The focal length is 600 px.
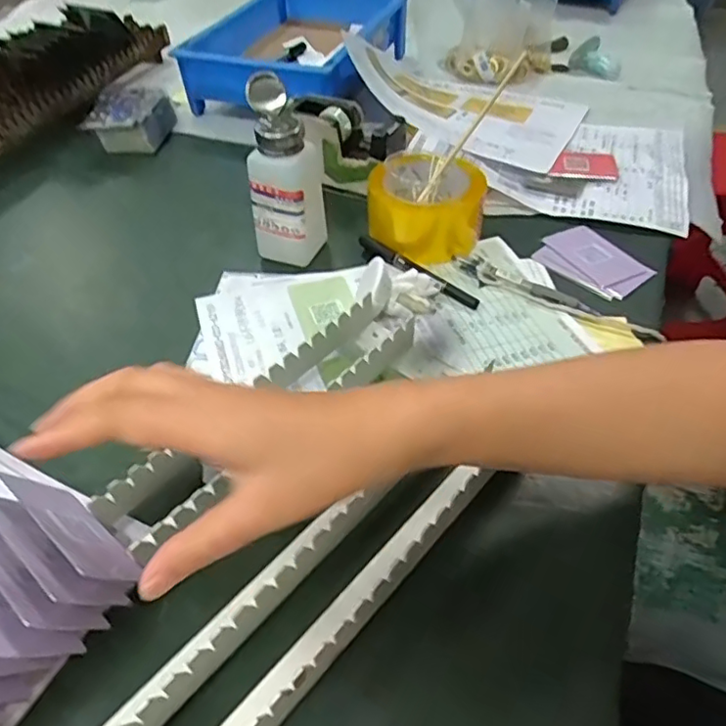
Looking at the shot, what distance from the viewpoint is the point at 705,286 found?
140.7 cm

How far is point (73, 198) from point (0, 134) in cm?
12.4

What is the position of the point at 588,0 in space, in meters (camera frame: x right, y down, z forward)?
(0.354, -0.570, 0.938)

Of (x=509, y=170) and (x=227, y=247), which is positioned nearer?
(x=227, y=247)

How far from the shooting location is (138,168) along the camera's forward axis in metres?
0.699

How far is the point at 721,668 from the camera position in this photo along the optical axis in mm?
1006

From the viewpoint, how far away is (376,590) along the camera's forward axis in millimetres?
307

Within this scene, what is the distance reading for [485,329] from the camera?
49.2 cm

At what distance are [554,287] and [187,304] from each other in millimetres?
320

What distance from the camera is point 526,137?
692mm

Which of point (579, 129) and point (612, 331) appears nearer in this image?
point (612, 331)

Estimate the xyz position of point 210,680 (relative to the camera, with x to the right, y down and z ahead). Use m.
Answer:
(-0.076, 0.159, 0.299)

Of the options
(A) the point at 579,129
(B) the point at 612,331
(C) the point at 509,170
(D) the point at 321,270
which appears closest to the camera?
(B) the point at 612,331

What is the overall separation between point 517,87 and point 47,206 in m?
0.599

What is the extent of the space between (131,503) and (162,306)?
199 mm

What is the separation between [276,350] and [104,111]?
1.437ft

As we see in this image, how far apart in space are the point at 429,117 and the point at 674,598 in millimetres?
918

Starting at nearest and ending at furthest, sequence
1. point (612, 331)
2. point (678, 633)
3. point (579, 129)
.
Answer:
point (612, 331) → point (579, 129) → point (678, 633)

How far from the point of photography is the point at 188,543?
25.1 centimetres

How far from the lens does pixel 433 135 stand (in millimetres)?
663

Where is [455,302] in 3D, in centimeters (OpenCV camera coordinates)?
(7.9, -5.2, 51.2)

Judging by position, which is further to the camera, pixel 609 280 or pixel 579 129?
pixel 579 129

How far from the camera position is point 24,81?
716 millimetres
